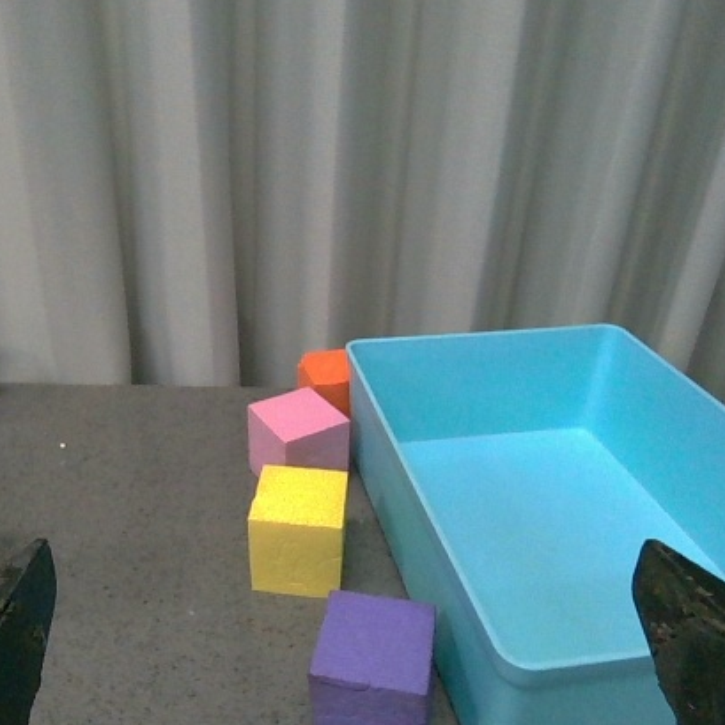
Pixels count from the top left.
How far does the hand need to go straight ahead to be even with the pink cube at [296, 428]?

372 millimetres.

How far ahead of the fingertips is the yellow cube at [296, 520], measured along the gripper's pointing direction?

260 millimetres.

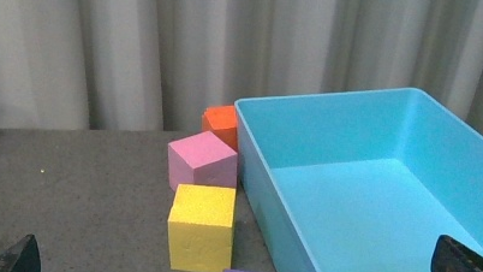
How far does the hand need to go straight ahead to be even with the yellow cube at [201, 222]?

260 millimetres.

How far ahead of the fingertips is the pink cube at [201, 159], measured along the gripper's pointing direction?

370 millimetres.

